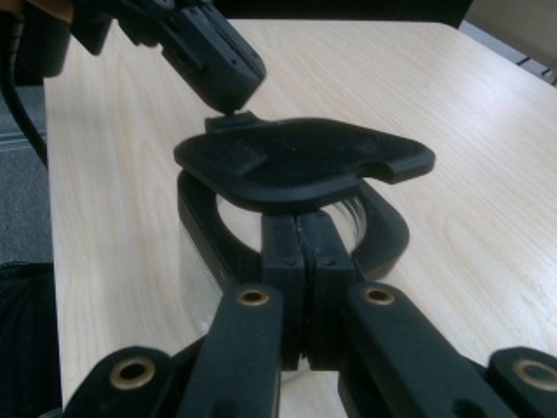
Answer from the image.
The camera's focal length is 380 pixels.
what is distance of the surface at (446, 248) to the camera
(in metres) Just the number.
0.263
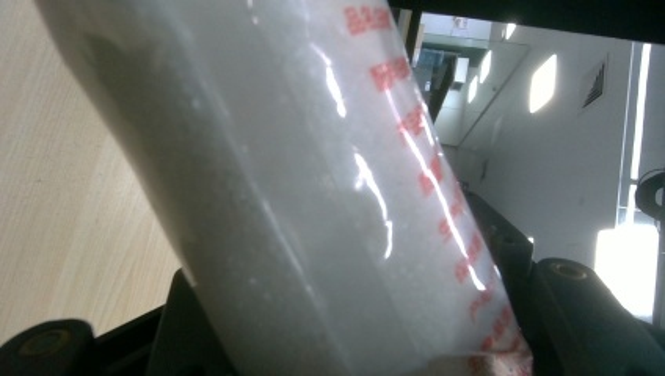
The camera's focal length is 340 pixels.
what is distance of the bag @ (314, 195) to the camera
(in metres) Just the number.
0.055
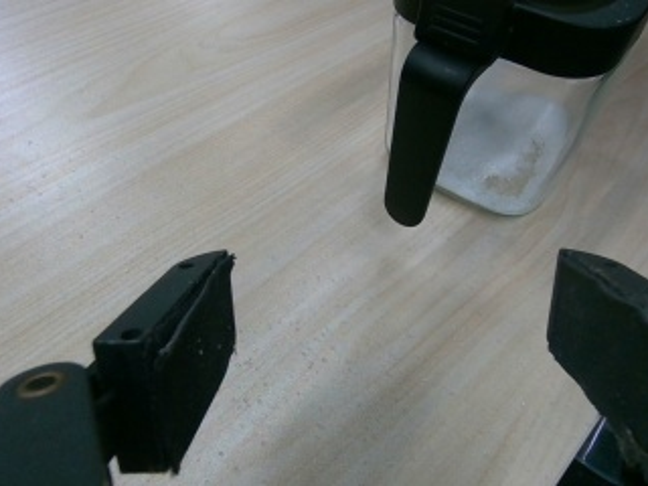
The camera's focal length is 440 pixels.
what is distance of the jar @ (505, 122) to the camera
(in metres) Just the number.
0.140
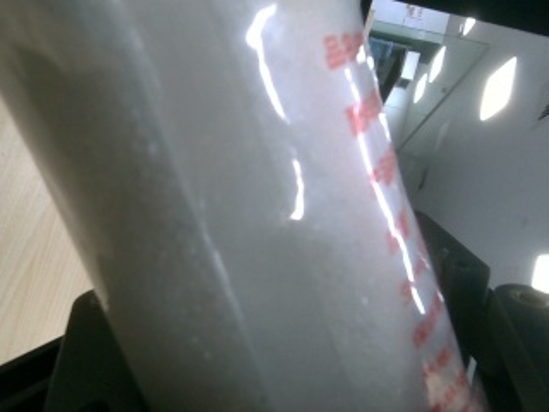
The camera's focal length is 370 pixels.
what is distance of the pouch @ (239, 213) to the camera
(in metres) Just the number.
0.049
